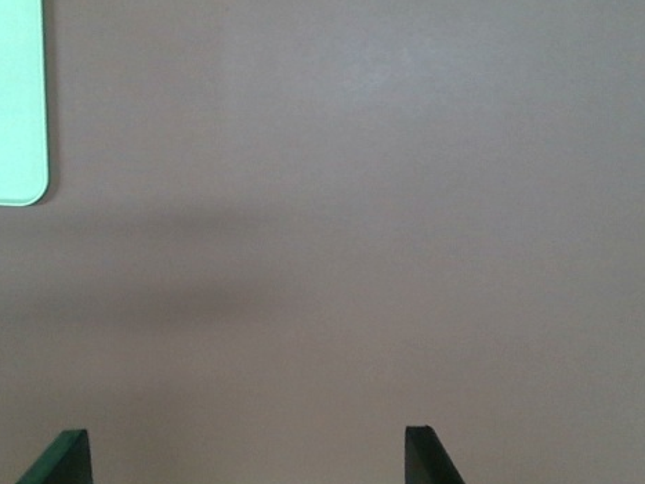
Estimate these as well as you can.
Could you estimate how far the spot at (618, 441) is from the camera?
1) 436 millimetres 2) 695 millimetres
2

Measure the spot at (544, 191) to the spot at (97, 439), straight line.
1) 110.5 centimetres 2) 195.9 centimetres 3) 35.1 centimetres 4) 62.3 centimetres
4

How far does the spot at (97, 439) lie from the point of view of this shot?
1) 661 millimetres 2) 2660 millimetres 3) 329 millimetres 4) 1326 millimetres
1

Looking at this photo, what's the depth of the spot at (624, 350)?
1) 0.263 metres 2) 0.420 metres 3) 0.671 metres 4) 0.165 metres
3

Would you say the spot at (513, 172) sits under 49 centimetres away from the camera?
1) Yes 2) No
2

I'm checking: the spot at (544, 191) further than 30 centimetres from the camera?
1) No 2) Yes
2

